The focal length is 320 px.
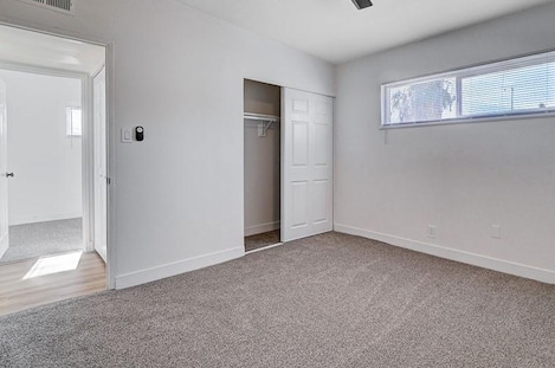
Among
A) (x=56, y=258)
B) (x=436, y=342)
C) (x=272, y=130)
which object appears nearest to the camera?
(x=436, y=342)

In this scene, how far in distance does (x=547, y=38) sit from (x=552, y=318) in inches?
97.3

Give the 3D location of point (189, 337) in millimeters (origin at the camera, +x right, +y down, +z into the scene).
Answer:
(-555, 992, 2236)

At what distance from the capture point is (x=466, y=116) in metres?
3.38

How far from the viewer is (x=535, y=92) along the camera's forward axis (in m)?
2.85

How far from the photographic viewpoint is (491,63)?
10.1 feet

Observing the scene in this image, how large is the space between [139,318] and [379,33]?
145 inches

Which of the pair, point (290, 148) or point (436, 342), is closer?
point (436, 342)

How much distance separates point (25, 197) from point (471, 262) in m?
7.08

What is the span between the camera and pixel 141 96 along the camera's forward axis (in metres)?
3.04

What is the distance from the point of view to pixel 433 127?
3691 millimetres

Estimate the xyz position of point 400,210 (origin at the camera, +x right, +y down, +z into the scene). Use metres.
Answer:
(1.65, 0.34, 4.12)

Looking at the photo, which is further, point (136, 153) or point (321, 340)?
point (136, 153)

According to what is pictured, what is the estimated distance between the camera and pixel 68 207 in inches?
255

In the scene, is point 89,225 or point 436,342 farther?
point 89,225

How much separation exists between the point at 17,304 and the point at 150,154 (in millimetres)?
1555

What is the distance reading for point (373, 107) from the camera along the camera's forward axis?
4.35m

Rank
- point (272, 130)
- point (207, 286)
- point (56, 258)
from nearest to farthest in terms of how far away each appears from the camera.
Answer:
1. point (207, 286)
2. point (56, 258)
3. point (272, 130)

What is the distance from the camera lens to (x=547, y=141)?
2783 millimetres

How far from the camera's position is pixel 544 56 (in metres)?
2.74

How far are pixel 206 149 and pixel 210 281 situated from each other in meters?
1.34

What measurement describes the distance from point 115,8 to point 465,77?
361 centimetres

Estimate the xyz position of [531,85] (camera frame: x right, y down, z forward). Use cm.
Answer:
(253, -98, 286)
